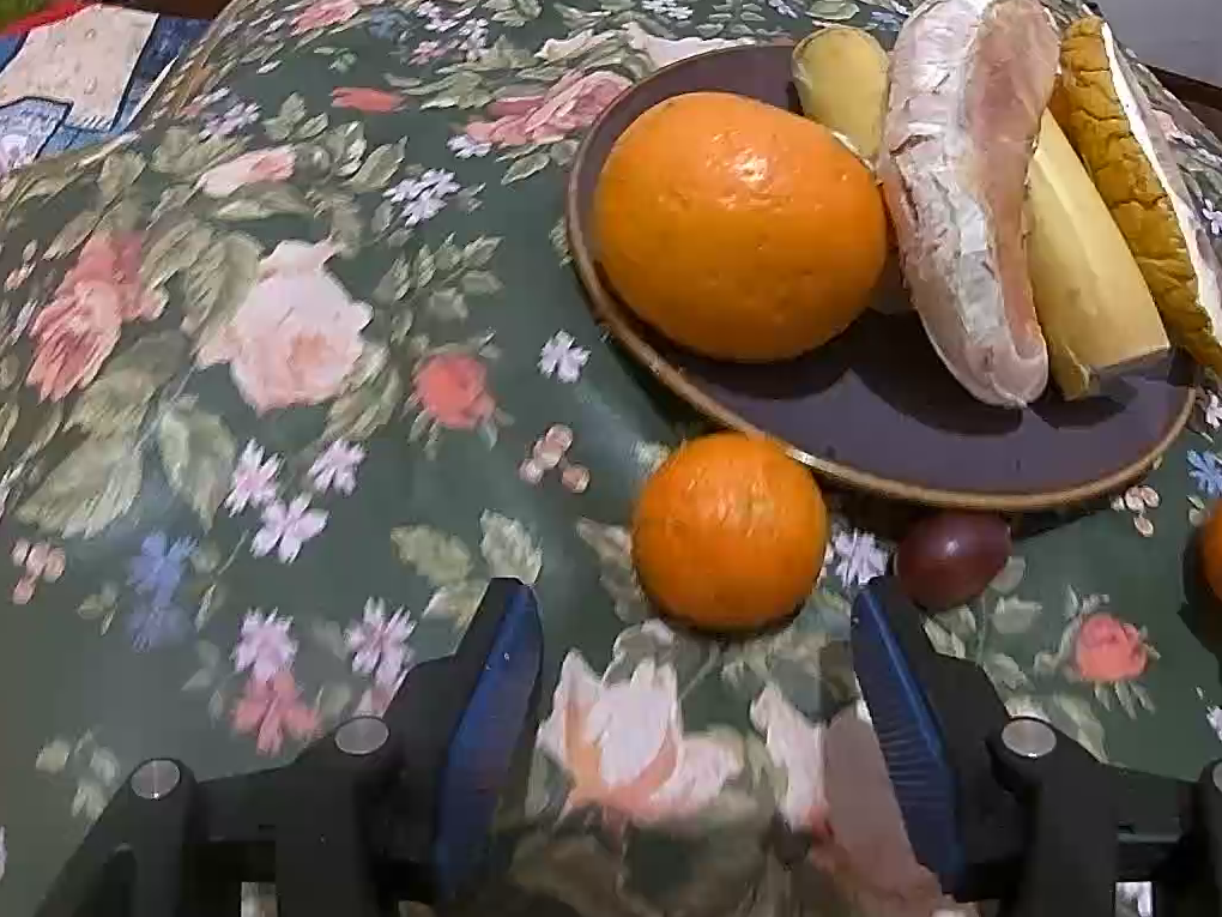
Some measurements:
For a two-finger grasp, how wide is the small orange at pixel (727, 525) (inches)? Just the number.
1.4
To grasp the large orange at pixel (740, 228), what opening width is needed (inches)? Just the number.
2.4
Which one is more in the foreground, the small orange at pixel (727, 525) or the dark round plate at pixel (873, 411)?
small orange
